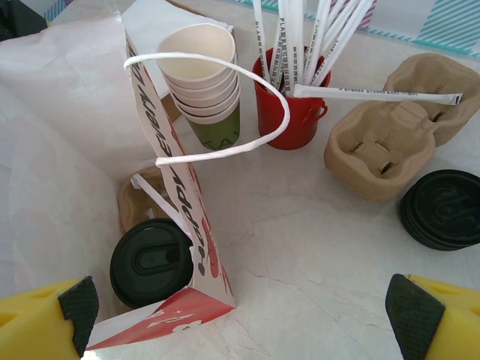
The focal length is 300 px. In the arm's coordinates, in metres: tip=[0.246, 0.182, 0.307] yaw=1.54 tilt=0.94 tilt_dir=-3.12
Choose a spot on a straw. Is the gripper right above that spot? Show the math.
Straw: pixel (355, 19)
Spot straight below the gripper: (260, 321)
Offset right in the image ≈ 0.119 m
Offset up in the image ≈ 0.289 m
Image right, in the arm's axes = (cos(yaw), sin(yaw)) = (cos(1.54), sin(1.54)) = (0.031, 1.000)
Image up, in the arm's axes = (-sin(yaw), cos(yaw)) = (-1.000, 0.031)
Move = offset right × image right + offset up × image up = 0.119 × (0.031, 1.000) + 0.289 × (-1.000, 0.031) = (-0.285, 0.128) m
Target = tip + move = (0.246, 0.182) + (-0.285, 0.128) = (-0.039, 0.310) m
Distance to move = √((-0.285)² + 0.128²) = 0.312 m
Lined up (within 0.02 m)? 0.312 ≥ 0.02, so no
